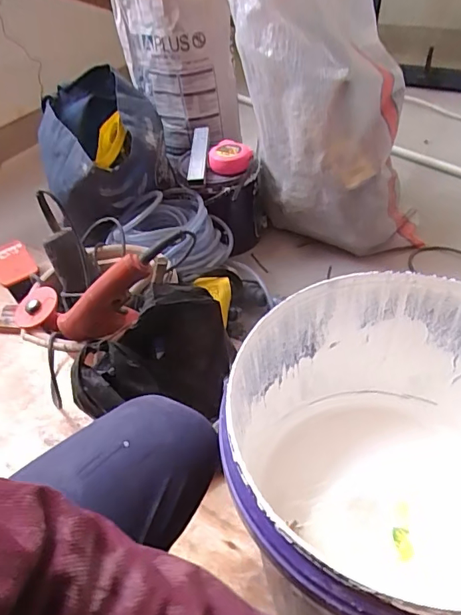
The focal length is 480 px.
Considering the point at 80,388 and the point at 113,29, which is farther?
the point at 113,29

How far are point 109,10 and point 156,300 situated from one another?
2.544 feet

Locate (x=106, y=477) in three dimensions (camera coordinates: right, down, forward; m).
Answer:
(-0.102, 0.140, 0.397)

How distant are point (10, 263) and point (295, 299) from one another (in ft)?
2.486

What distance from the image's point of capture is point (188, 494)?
1.419 ft

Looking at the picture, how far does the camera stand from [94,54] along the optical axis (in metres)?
1.024

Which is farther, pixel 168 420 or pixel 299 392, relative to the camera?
pixel 299 392

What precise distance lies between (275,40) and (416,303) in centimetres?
59.7

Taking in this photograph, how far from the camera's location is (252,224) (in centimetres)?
108.5

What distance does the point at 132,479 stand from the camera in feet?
1.323

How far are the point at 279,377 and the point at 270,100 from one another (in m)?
0.629

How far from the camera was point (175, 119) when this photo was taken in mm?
1108

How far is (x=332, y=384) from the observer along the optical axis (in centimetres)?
59.5

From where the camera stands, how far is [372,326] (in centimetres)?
53.4

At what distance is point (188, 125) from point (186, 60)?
16.0 centimetres

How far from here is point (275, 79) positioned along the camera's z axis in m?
0.872

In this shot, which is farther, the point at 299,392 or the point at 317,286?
the point at 299,392

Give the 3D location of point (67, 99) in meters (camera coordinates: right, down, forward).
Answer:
(-0.346, -0.441, 1.019)

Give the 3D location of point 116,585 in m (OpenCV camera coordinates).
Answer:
(-0.065, 0.159, 0.275)

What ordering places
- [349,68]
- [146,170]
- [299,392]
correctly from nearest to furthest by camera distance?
[299,392] < [349,68] < [146,170]

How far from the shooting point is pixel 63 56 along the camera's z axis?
104.2 cm

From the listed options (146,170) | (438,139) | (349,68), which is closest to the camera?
(349,68)

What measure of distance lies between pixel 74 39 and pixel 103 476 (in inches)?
38.43
